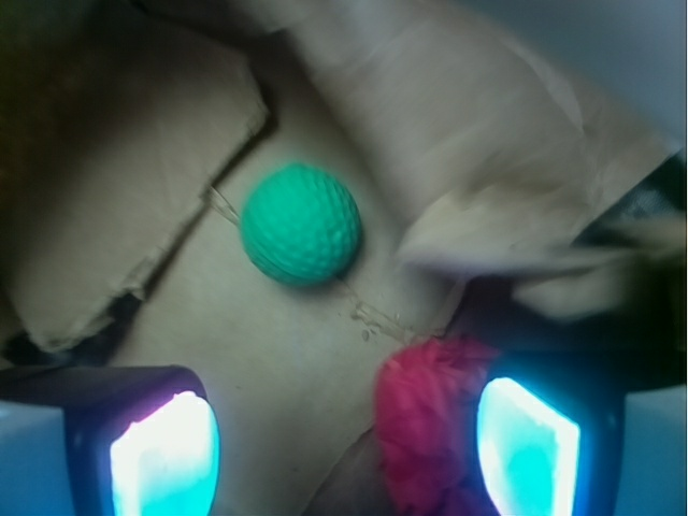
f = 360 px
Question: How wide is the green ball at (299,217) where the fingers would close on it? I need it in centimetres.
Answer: Probably around 3.9 centimetres.

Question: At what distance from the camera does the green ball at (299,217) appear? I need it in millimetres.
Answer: Somewhere near 105 millimetres.

